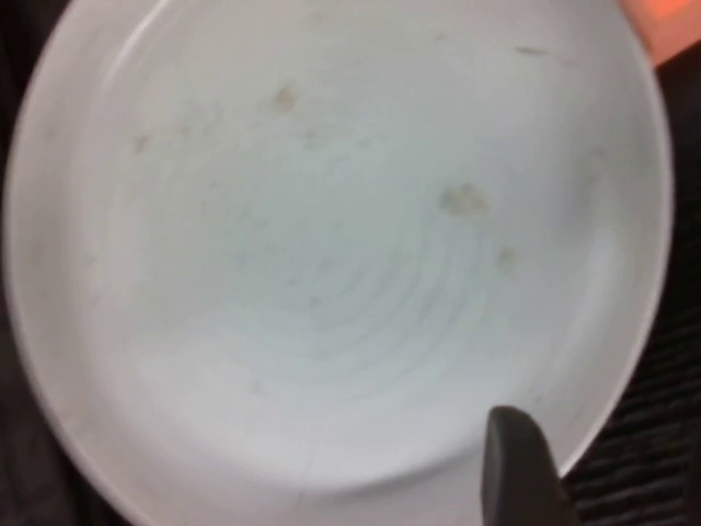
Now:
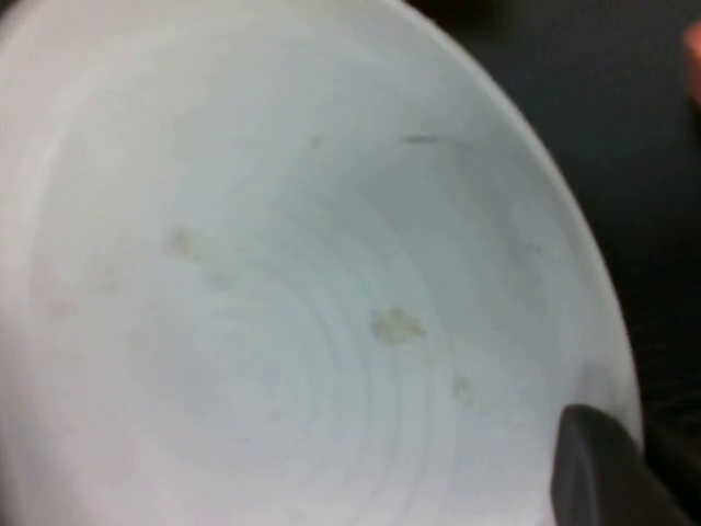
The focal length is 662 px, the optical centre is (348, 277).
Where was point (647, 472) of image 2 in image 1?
on the gripper
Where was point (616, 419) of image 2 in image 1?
on the gripper
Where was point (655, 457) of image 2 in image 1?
on the gripper
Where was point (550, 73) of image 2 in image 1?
out of view
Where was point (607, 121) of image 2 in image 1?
out of view
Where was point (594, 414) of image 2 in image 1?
on the gripper
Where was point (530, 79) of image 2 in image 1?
out of view
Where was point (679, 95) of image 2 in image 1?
out of view
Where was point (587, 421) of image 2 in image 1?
on the gripper
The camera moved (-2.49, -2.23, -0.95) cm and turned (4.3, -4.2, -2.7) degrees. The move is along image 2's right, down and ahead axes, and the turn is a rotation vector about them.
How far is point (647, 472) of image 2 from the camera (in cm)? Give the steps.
Match in image 1: it moves with the camera, so can't triangulate
Estimated depth ≈ 9.2 cm
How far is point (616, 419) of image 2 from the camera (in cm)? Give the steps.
Match in image 1: it moves with the camera, so can't triangulate
Estimated depth ≈ 10.9 cm
